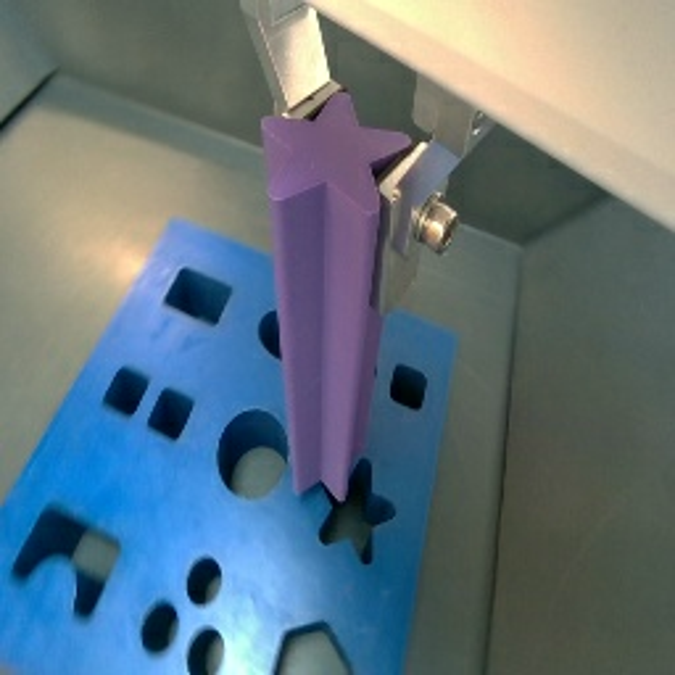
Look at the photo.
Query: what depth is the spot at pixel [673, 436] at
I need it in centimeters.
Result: 23.0
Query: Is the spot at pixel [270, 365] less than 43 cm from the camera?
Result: yes
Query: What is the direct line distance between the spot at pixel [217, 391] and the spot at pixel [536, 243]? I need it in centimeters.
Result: 30.1
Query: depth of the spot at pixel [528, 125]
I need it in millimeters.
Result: 71
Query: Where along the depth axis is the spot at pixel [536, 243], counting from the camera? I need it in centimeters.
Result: 37.8
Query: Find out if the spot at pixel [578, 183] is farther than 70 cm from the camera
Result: no
